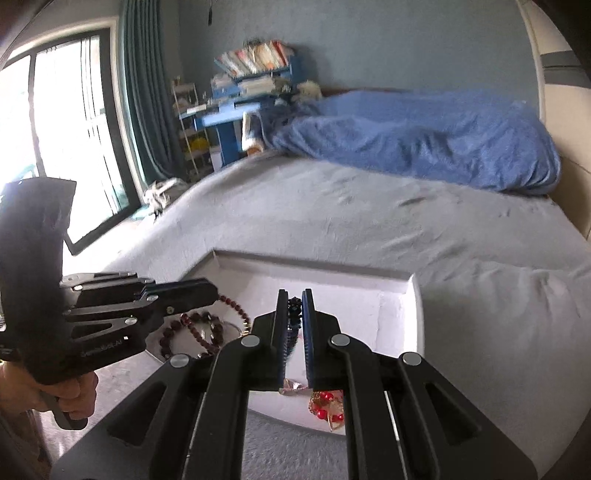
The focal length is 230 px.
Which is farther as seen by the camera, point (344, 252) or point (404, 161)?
point (404, 161)

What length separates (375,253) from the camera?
0.35 m

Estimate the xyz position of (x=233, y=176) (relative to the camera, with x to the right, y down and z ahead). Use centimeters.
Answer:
(-19.5, -22.0, 71.4)

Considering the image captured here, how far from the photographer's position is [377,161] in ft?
2.50

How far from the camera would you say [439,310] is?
23.0 centimetres

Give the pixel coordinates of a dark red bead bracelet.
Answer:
[207, 329]

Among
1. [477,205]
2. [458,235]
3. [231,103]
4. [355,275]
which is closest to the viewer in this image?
[355,275]

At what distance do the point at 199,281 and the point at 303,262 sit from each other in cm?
15.6

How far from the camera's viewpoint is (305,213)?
0.48m

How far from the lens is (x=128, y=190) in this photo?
5.398 feet

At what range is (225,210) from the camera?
21.58 inches

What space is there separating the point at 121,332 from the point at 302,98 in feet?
5.42

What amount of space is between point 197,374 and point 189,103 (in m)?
2.34

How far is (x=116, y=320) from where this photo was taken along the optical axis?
3.51 inches

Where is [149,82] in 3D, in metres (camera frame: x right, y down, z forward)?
(-1.221, -1.366, 1.277)

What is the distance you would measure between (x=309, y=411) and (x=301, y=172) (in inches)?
28.06

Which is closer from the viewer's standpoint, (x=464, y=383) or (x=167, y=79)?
(x=464, y=383)

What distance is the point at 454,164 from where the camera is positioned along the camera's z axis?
0.61 metres
